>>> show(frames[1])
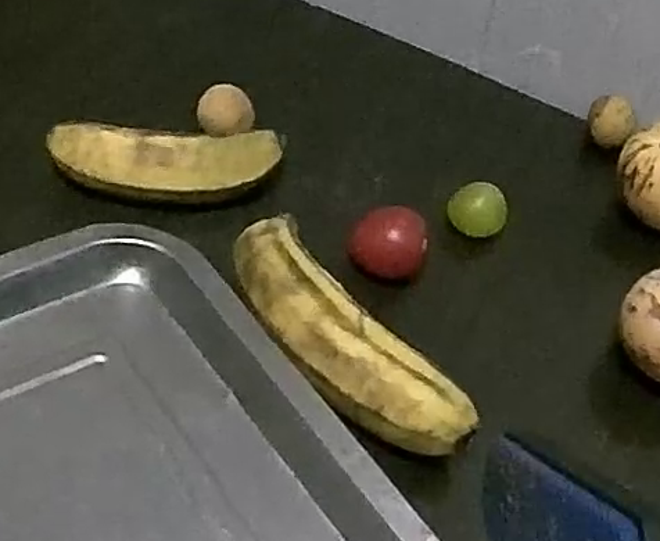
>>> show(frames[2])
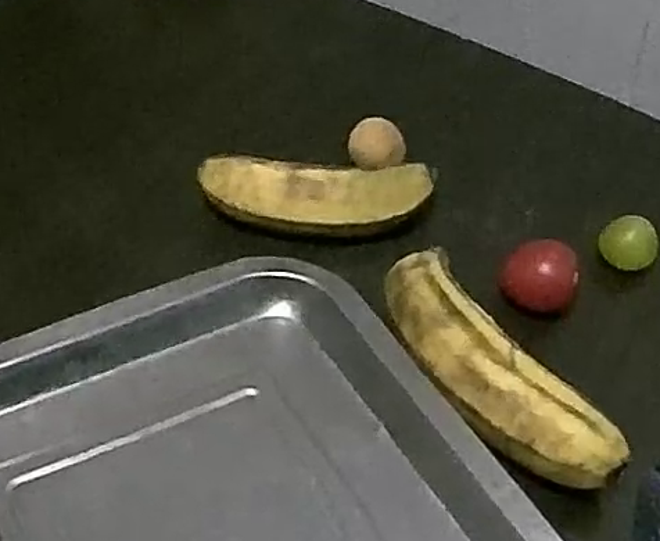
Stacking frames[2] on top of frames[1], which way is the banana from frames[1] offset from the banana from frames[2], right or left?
left
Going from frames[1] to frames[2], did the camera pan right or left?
left
